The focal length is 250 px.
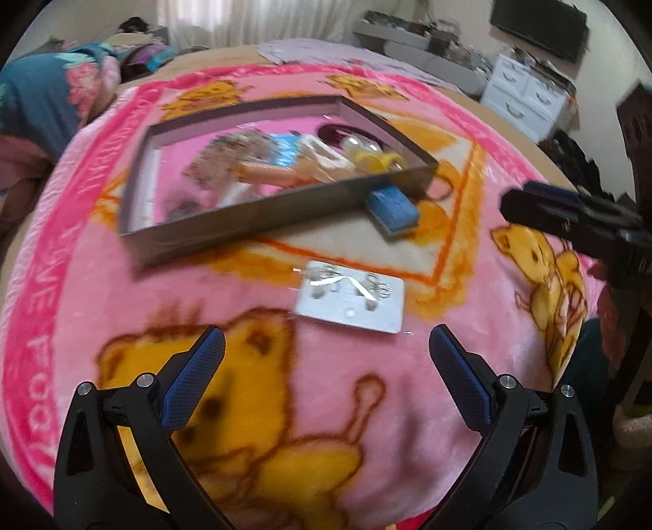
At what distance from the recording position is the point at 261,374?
0.423ft

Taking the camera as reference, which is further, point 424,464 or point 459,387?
point 424,464

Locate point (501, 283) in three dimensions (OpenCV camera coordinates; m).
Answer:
(0.163, 0.022, 0.190)

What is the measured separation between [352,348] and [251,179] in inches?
5.57

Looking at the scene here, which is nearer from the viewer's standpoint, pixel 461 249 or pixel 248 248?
pixel 248 248

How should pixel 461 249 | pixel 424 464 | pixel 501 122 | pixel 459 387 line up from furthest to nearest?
pixel 501 122
pixel 461 249
pixel 424 464
pixel 459 387

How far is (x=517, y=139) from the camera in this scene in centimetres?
52.8

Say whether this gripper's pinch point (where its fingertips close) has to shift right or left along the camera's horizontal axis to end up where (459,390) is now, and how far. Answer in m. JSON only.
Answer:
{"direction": "right", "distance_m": 0.052}

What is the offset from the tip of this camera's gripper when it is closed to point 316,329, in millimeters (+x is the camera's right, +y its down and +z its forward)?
(-5, 7, 17)

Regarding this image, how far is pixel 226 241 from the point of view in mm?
184

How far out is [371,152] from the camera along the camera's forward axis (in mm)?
238

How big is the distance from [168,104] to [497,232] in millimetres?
624

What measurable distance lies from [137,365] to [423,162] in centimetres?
32.2

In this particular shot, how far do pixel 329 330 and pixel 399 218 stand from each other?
0.105 metres

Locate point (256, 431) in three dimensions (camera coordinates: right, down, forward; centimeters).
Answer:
(-3.7, 9.2, 10.8)

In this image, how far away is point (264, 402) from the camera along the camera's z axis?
0.119 meters

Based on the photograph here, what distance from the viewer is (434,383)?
0.133m

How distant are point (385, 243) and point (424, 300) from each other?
5.9cm

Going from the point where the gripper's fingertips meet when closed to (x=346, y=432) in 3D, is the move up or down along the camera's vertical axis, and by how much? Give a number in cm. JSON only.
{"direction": "down", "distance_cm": 5.9}

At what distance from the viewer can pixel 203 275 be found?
0.166m

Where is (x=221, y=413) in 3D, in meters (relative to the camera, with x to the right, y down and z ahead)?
(-0.057, 0.085, 0.112)

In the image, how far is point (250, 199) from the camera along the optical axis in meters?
0.165

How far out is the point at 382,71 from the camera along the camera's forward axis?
0.685 metres

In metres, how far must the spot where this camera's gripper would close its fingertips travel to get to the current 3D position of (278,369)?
0.038

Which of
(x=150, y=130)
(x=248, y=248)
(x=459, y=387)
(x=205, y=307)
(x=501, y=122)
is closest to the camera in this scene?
(x=459, y=387)

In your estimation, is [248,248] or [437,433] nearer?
[437,433]

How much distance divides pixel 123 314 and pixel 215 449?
11.6 cm
